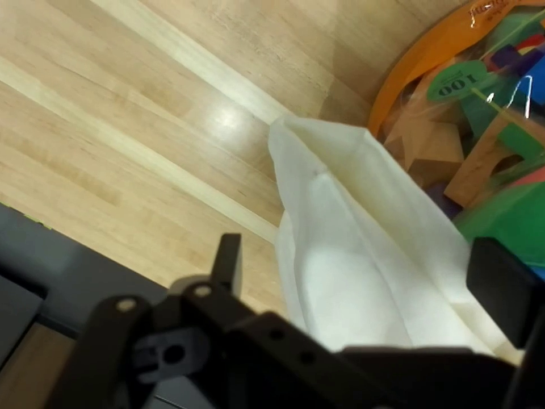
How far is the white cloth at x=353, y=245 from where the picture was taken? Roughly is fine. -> Approx. 16 cm
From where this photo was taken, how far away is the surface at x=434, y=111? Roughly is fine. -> Approx. 30 cm
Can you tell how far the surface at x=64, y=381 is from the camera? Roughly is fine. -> Approx. 8 cm
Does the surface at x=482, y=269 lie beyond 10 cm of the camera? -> Yes
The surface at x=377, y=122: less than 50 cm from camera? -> Yes
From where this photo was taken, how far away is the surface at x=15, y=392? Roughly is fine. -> Approx. 211 cm
